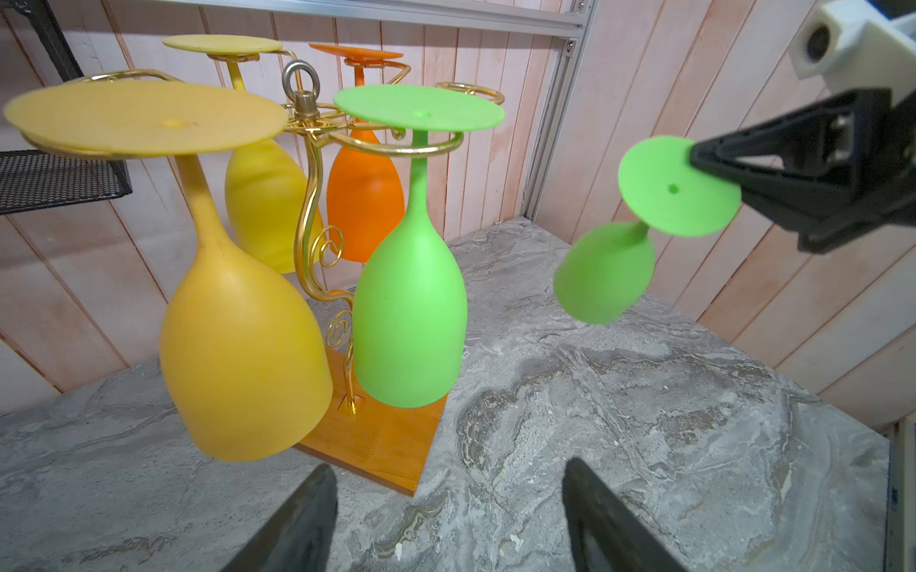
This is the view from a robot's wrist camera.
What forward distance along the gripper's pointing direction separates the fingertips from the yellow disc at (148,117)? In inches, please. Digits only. 2.2
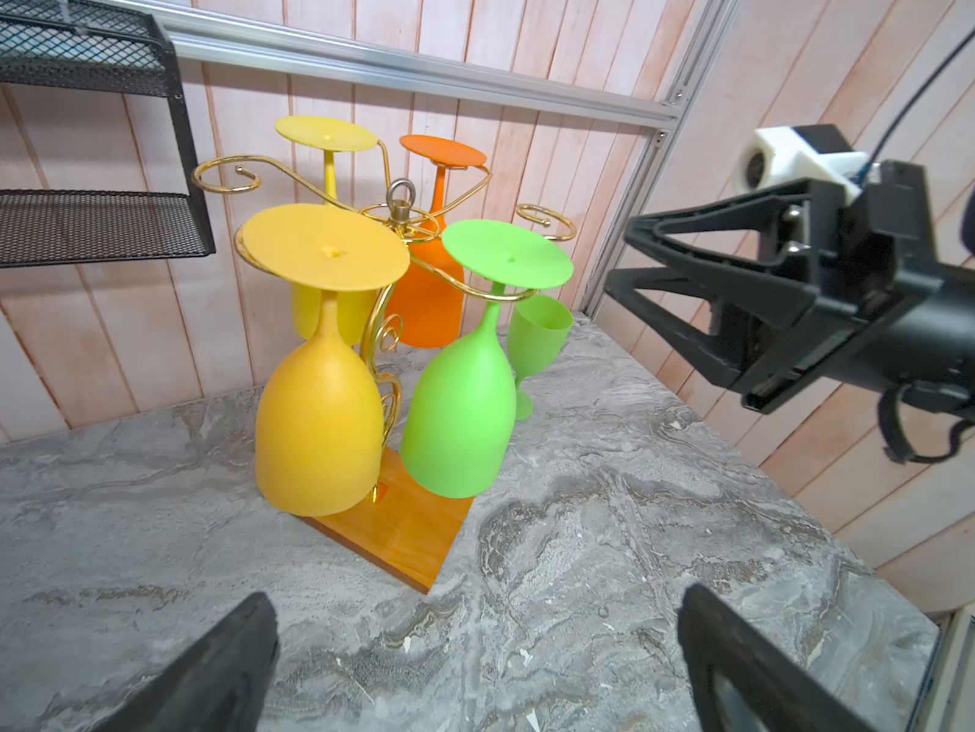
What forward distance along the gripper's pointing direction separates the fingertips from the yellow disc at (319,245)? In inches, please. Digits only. 5.4
